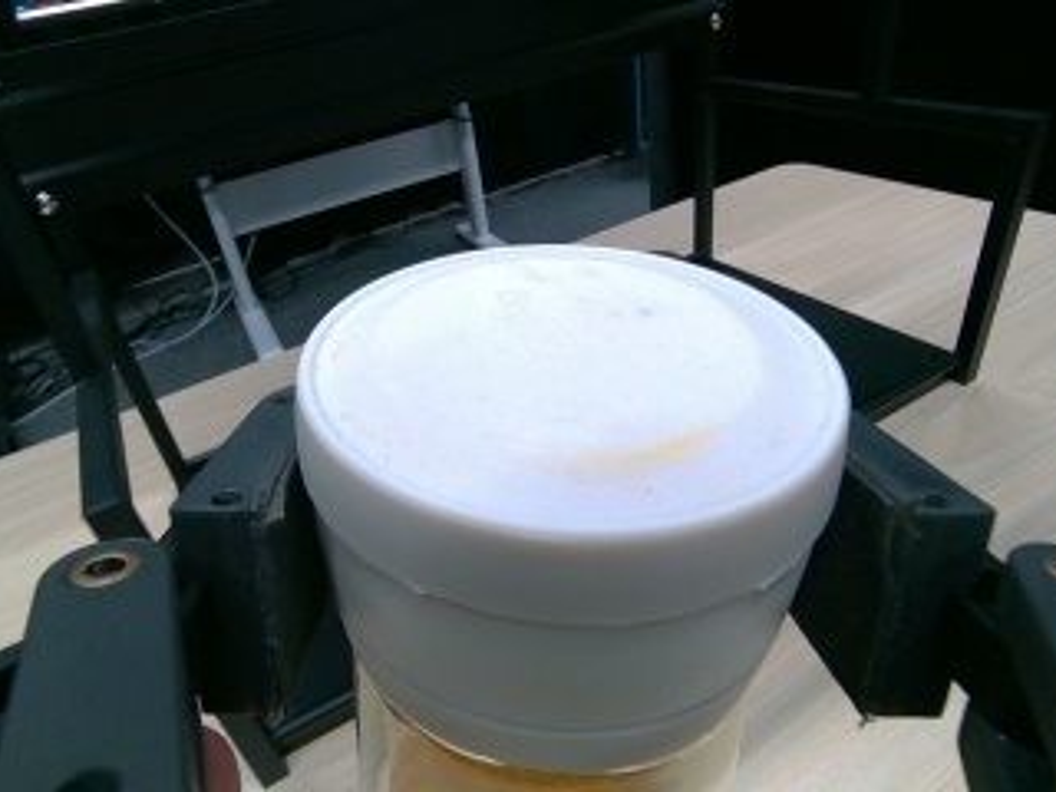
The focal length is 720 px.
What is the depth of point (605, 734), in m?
0.070
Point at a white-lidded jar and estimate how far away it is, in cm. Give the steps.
Location: (575, 404)
Edges: (318, 511), (829, 511)
Size in the image = 829 - 318 = 511 px
True size ≈ 4.9 cm
Distance = focal length · true size / size in the image = 720 · 4.9 / 511 = 6.9 cm
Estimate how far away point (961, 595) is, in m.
0.070
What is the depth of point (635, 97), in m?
2.678
